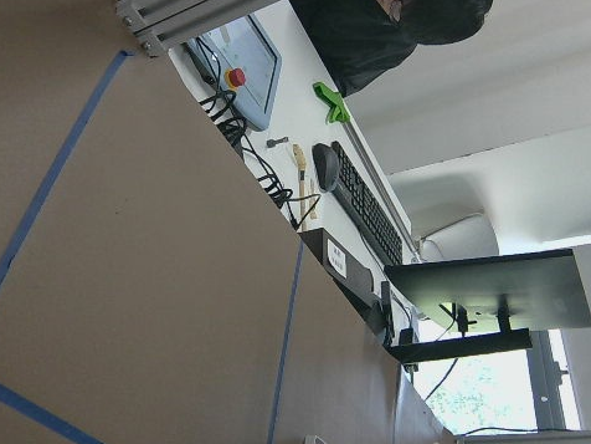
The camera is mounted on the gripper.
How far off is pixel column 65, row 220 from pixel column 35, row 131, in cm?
7.7 cm
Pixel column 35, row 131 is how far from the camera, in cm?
45.7 cm
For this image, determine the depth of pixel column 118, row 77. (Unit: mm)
562 mm
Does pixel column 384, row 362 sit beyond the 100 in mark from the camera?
no
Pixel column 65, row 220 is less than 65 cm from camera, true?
yes
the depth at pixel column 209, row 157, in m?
0.683 m
